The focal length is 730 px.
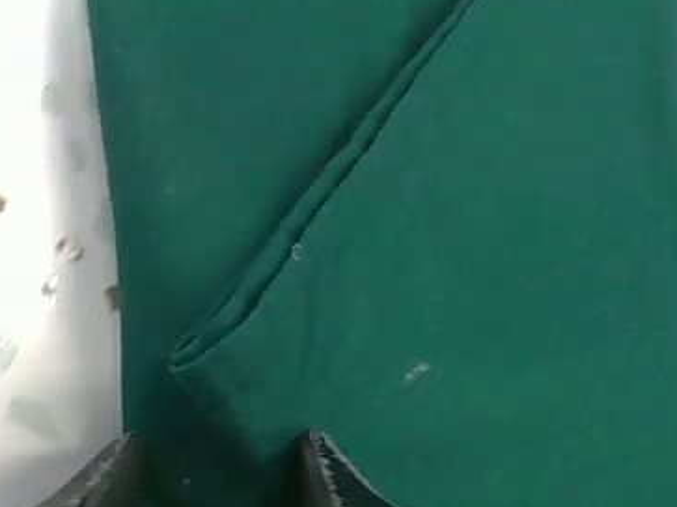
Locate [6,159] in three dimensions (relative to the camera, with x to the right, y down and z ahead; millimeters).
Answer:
(-77, -22, 164)

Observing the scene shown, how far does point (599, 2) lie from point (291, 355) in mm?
200

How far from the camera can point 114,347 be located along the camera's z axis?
0.172 m

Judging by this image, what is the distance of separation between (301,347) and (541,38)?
156 mm

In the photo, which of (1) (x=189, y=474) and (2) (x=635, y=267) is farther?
(2) (x=635, y=267)

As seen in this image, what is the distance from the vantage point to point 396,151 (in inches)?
8.98

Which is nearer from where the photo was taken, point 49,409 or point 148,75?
point 49,409

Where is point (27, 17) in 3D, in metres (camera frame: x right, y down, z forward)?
(-0.075, -0.057, 0.173)

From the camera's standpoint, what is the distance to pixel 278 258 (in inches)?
7.70

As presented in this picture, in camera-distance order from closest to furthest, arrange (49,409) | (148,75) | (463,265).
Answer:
(49,409), (148,75), (463,265)

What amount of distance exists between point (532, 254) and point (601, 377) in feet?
0.165

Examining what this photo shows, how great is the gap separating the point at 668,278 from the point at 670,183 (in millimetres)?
40

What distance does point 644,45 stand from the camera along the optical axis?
0.314 meters

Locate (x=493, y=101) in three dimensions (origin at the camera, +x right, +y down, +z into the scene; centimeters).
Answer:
(5.1, -5.0, 25.7)

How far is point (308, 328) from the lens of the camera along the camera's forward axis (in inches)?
7.70

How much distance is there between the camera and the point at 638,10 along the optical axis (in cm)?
31.7

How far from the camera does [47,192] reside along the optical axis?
16.9 cm

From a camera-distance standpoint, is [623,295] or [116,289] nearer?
[116,289]

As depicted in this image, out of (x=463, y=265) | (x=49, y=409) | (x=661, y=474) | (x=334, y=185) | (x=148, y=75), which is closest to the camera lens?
(x=49, y=409)

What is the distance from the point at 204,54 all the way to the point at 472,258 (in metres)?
0.104

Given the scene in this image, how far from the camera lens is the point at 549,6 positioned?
282mm

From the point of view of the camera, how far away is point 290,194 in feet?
0.669

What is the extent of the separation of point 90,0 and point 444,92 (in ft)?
0.377
